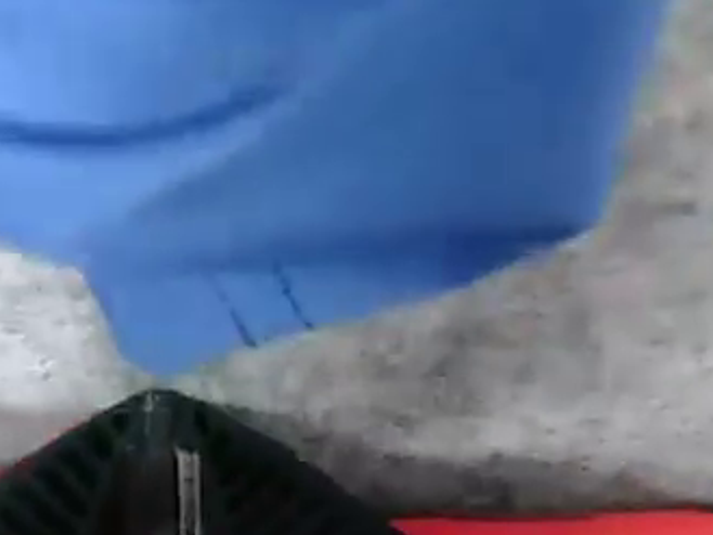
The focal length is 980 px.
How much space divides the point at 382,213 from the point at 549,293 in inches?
1.33

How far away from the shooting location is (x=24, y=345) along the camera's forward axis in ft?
0.339

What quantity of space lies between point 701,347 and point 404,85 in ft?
0.192

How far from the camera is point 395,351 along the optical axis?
0.360 ft

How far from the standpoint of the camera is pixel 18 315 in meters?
0.101

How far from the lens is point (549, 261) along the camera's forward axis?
10.5 centimetres

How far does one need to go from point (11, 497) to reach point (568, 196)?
0.063 m

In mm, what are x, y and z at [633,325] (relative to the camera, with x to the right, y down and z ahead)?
(29, 6, 111)

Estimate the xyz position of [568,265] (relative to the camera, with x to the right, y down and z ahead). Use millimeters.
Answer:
(21, 0, 106)

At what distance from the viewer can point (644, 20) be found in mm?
78

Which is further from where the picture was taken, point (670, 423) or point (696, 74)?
point (670, 423)

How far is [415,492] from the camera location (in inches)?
4.84

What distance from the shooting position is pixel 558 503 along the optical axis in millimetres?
126

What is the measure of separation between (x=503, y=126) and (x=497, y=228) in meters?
0.011

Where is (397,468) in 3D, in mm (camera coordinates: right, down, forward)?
(5, 24, 120)

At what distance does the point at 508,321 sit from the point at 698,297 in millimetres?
20

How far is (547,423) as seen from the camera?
0.387 feet

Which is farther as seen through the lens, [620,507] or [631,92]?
[620,507]

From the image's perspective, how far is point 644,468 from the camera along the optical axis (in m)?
0.124
